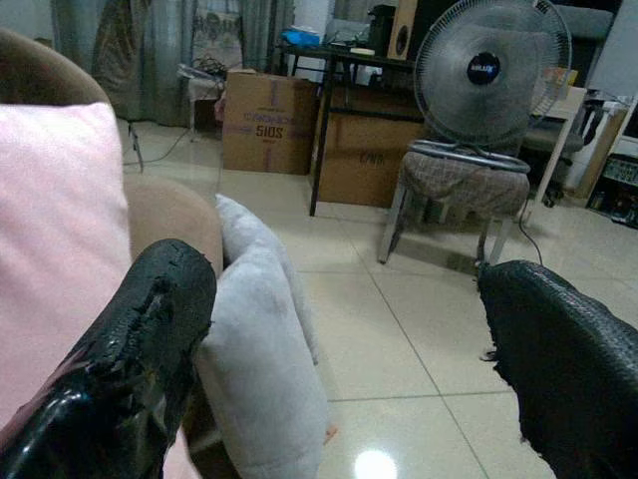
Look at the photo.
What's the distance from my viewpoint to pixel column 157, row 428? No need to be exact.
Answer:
65mm.
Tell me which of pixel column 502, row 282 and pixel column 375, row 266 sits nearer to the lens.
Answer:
Pixel column 502, row 282.
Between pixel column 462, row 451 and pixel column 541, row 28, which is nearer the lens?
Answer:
Pixel column 462, row 451.
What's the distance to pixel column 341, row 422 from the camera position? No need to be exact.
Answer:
838mm.
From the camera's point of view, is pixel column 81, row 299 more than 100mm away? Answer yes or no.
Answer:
Yes.
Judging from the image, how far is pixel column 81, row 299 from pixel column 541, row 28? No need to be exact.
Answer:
1395mm.
